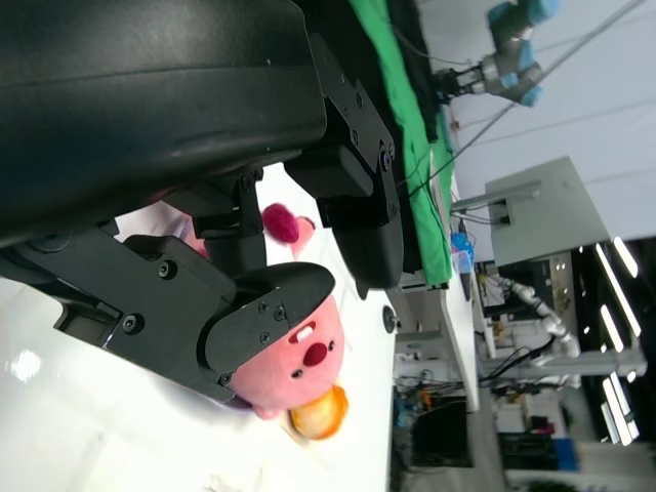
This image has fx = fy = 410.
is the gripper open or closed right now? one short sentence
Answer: The gripper is open.
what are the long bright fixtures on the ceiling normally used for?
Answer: They are used to light up the room.
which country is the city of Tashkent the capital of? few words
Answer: Uzbekistan
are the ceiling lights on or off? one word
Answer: On
Which lies at a shorter distance from the camera: the surface at (x=473, y=74) or the spot seen at (x=297, y=354)? Reply in plain English.
Answer: Between the surface at (x=473, y=74) and the spot seen at (x=297, y=354), the one more in the foreground is the spot seen at (x=297, y=354).
